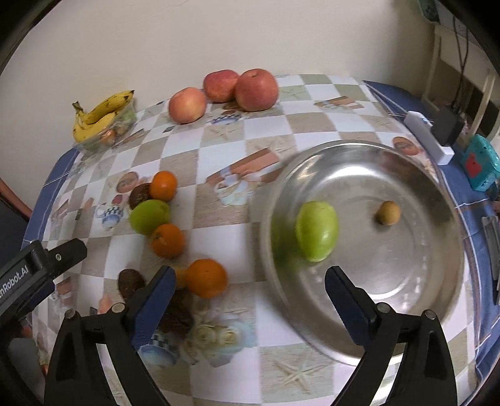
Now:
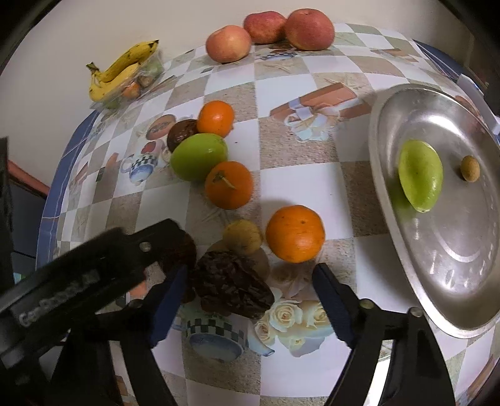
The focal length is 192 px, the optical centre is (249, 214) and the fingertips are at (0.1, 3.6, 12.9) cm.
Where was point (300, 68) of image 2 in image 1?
[238, 134]
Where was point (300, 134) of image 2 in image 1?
[224, 200]
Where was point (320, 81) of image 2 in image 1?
[250, 147]
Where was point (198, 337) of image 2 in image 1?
[147, 348]
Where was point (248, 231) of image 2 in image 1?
[177, 274]
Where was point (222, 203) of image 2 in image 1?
[161, 254]
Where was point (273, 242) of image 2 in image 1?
[190, 284]
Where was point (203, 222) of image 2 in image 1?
[152, 266]
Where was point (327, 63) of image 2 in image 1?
[263, 126]
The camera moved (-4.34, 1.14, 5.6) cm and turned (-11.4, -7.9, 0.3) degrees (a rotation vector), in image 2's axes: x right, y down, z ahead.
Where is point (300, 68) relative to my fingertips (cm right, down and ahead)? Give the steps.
Match in image 1: (238, 134)
Lens distortion: too large to triangulate
Estimated depth ≈ 17.6 cm
Right of the camera ≈ 6.2 cm
Down from the camera ≈ -17.6 cm
From the fingertips = (right, down, depth) - fingertips = (6.2, -17.6, 17.6) - (0.1, 3.6, 12.9) = (6.1, -21.2, 4.7) cm
Between the fingers? no
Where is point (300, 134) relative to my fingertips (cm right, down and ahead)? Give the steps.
Match in image 1: (224, 200)
Lens distortion: too large to triangulate
Estimated depth ≈ 15.4 cm
Right of the camera ≈ 4.5 cm
Down from the camera ≈ -7.0 cm
From the fingertips = (right, down, depth) - fingertips = (4.5, -7.0, 15.4) - (0.1, 3.6, 12.9) = (4.4, -10.6, 2.5) cm
Between the fingers? no
